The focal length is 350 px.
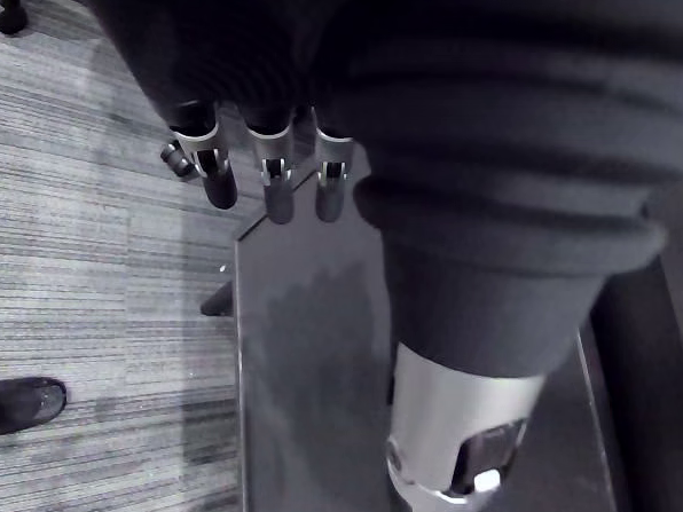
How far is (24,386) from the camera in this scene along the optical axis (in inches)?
18.20

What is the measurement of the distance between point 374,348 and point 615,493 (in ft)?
0.398

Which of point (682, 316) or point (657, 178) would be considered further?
point (682, 316)

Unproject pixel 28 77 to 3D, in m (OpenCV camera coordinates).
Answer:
(-0.524, -0.298, 0.578)

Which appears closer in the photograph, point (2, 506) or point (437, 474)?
point (437, 474)

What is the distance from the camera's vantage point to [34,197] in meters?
0.540

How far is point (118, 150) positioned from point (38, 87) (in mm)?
148

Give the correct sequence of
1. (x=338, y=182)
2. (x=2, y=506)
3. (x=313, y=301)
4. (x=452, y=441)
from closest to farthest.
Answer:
(x=452, y=441) < (x=338, y=182) < (x=313, y=301) < (x=2, y=506)

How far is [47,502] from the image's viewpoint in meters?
0.455

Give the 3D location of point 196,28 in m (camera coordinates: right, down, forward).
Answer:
(-0.021, -0.032, 0.050)

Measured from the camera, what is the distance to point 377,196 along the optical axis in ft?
0.203

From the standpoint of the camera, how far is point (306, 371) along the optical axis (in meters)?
0.267

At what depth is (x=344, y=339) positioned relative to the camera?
230 mm

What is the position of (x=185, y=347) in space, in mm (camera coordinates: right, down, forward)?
(-278, 163, 607)

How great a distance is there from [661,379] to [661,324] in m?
0.016

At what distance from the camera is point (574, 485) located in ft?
0.376

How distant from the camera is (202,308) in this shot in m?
0.640

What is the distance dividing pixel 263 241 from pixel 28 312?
41.4 cm

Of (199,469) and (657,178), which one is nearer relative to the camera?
(657,178)

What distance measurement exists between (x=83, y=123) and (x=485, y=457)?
0.772 metres

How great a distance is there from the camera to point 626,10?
39mm

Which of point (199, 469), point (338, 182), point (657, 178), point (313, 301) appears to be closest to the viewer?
point (657, 178)

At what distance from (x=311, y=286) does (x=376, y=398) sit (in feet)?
0.332
